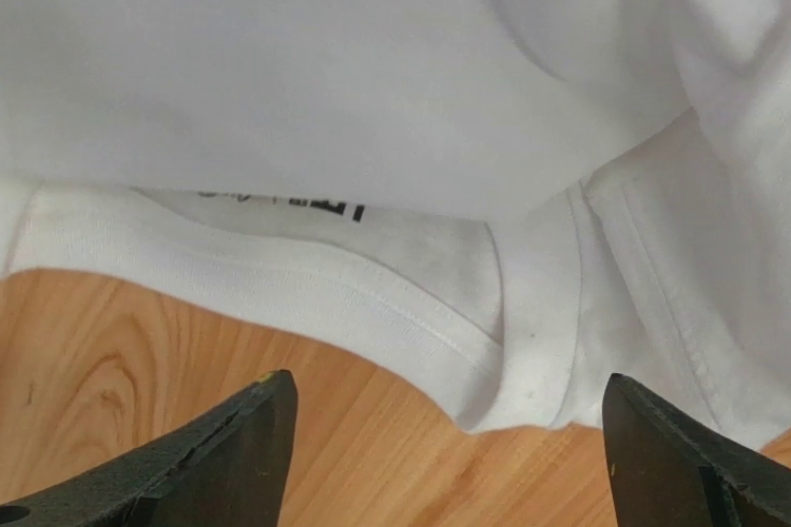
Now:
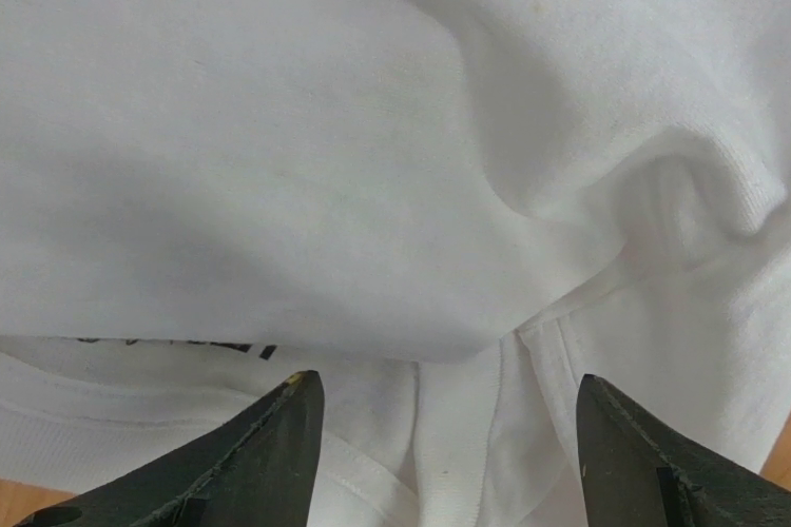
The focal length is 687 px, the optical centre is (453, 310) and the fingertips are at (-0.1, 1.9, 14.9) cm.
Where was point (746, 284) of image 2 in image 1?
[741, 119]
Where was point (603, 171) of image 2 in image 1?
[613, 20]
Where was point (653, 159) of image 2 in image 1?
out of view
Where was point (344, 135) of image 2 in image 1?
[370, 18]
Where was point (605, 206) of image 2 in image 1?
[649, 61]
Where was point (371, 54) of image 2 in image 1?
out of view
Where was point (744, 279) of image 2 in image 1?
[739, 114]
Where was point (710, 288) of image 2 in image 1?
[715, 127]
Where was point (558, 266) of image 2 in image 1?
[608, 127]
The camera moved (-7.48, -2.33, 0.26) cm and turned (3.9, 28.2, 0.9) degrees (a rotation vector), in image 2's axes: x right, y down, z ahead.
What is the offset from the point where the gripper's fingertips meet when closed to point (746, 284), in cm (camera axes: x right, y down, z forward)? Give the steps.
In image 1: (741, 119)
Lens distortion: small
With the camera's turn undone = (741, 119) rotated by (-3.9, -28.2, -0.9) degrees = (383, 180)
Parallax in x = 383 - 746 = -363 px
Pixels from centre = 383 - 453 = -70 px
Depth = (focal length * move right - pixels from centre * move ahead) / parallax = (687 * (-7.48) - (-70) * 0.26) / (-363) = (-5138.76 - (-18.2)) / (-363) = -5120.56 / (-363) = 14.1 cm
Right of the camera = (x - centre x) * depth / focal length = (746 - 453) * 14.1 / 687 = 6.0 cm
Down from the camera = (y - centre y) * depth / focal length = (284 - 310) * 14.1 / 687 = -0.5 cm
From the fingertips = (right, down, depth) - fingertips = (6.0, -0.5, 14.1) - (-0.1, 1.9, 14.9) = (6.1, -2.4, -0.8) cm
Between the fingers? no
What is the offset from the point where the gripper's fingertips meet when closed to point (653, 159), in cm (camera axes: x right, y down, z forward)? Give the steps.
In image 1: out of view, so can't triangulate
Estimated depth: about 13.5 cm
Right of the camera = (x - centre x) * depth / focal length = (653 - 453) * 13.5 / 687 = 3.9 cm
Down from the camera = (y - centre y) * depth / focal length = (159 - 310) * 13.5 / 687 = -3.0 cm
From the fingertips = (right, down, depth) - fingertips = (3.9, -3.0, 13.5) - (-0.1, 1.9, 14.9) = (4.0, -4.9, -1.4) cm
Between the fingers? no
